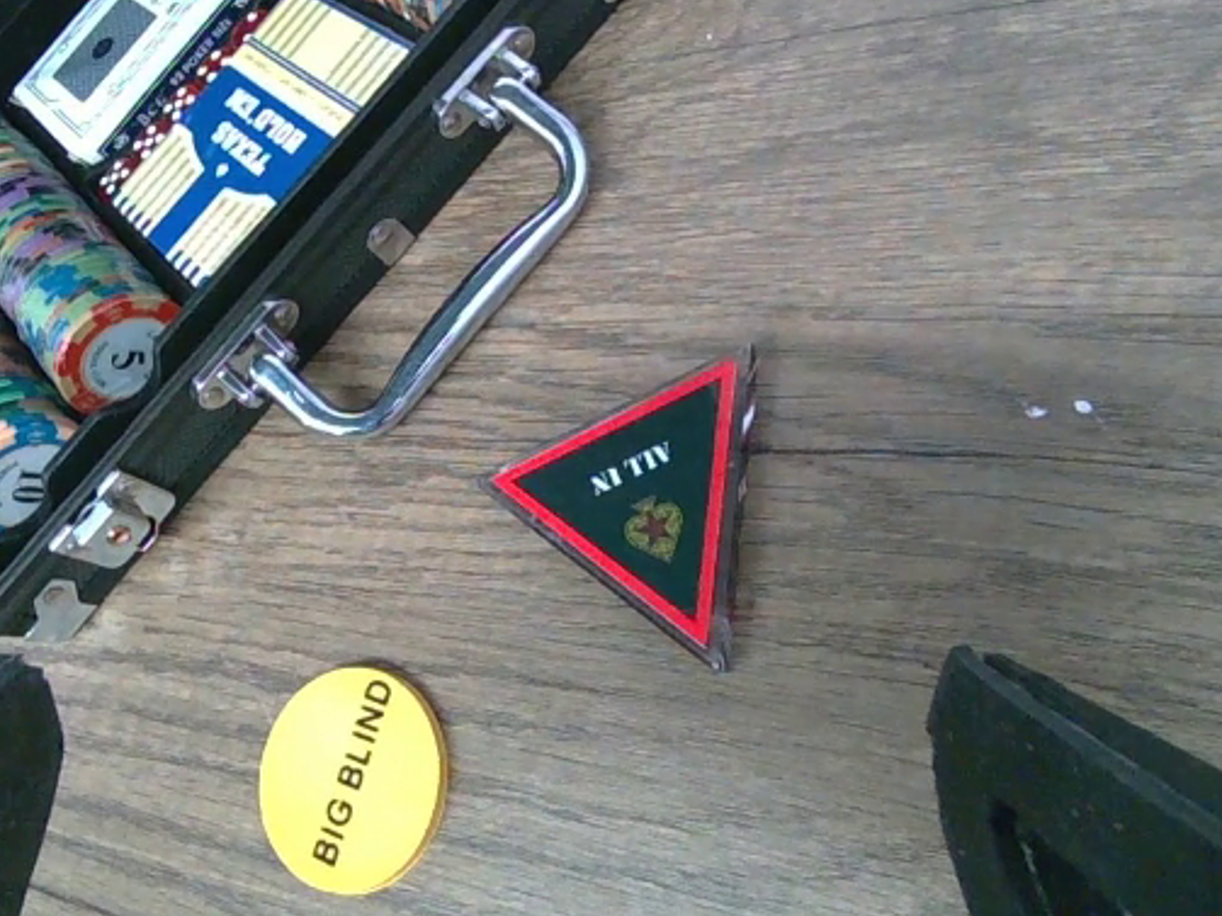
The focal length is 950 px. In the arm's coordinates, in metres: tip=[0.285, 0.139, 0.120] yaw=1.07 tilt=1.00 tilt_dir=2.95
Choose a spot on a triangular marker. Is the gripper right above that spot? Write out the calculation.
Triangular marker: at (635, 494)
Spot straight below the gripper: (728, 790)
Gap right in the picture ≈ -0.010 m
Gap up in the picture ≈ 0.058 m
Picture right, in the arm's axes = (cos(yaw), sin(yaw)) = (cos(1.07), sin(1.07)) = (0.480, 0.877)
Picture up, in the arm's axes = (-sin(yaw), cos(yaw)) = (-0.877, 0.480)
Move = gap right × picture right + gap up × picture up = -0.010 × (0.480, 0.877) + 0.058 × (-0.877, 0.480) = (-0.056, 0.019) m
Target = tip + move = (0.285, 0.139) + (-0.056, 0.019) = (0.229, 0.158) m
Length of the move = √((-0.056)² + 0.019²) = 0.059 m
Lined up (within 0.02 m)? 0.059 ≥ 0.02, so no
